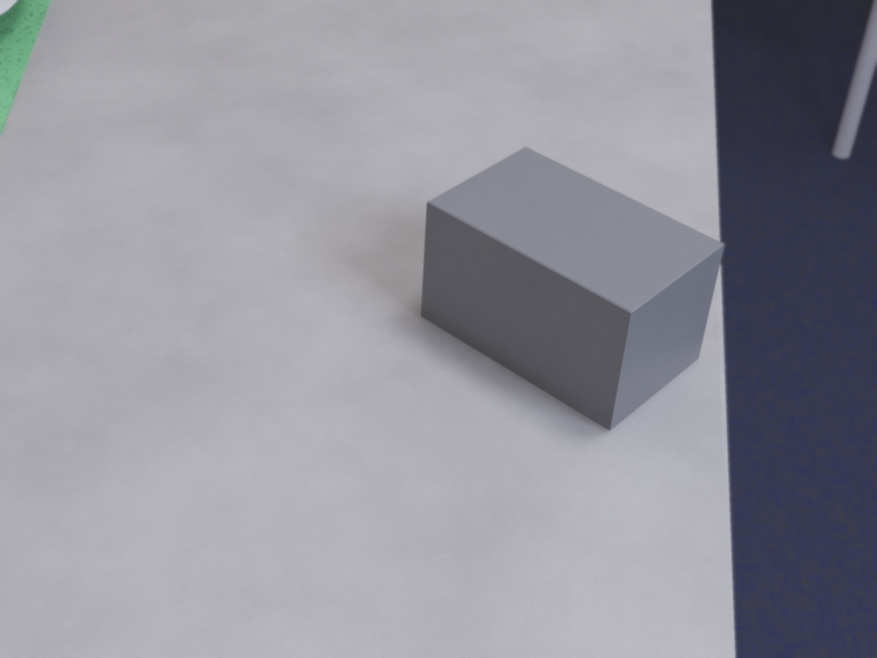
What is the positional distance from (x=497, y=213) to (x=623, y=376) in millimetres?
70

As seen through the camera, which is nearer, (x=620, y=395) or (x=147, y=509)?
(x=147, y=509)

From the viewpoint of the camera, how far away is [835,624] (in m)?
1.38

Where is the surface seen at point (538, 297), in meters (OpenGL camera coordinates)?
(0.032, 0.010, -0.421)

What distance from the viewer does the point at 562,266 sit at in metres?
0.41

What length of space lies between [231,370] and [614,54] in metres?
0.29

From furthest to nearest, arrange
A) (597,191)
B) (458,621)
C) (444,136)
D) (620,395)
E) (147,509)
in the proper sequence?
(444,136), (597,191), (620,395), (147,509), (458,621)

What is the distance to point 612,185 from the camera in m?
0.55

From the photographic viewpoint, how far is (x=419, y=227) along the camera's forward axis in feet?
1.69

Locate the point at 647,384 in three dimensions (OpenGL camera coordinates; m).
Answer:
(0.069, -0.018, -0.433)

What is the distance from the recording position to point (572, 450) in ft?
1.37

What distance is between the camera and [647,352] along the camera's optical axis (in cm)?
42.0

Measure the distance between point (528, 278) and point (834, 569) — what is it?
1.13 m

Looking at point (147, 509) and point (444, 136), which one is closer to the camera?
point (147, 509)

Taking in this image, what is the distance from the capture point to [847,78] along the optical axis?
236.1cm

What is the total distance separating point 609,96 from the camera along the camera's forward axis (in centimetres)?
60.5

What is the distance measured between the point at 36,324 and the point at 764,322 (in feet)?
4.76

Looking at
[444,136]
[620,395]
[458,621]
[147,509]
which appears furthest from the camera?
[444,136]

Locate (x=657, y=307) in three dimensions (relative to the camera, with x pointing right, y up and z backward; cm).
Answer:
(6.9, 0.7, -40.9)

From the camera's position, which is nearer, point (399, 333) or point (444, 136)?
point (399, 333)

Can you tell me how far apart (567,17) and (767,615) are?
35.35 inches

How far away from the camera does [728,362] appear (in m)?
1.71

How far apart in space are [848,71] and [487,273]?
213.3 centimetres
